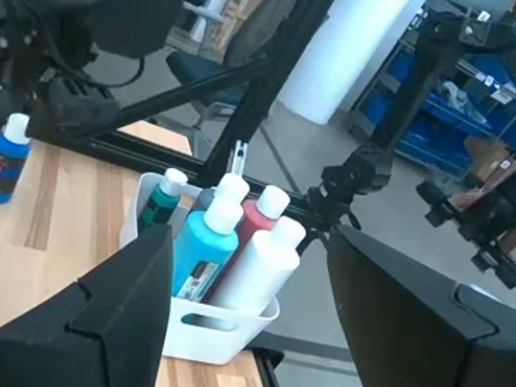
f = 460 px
Input: Reading this photo left to right like a line of text, which comes first, the bottle seen at (12, 146) or the white cap seen at (273, 202)?
Output: the bottle
Input: If the robot pushed the bottle seen at (12, 146) sideways toward the white cap seen at (273, 202), would it push to the left or right, as seen by the camera?
Output: right
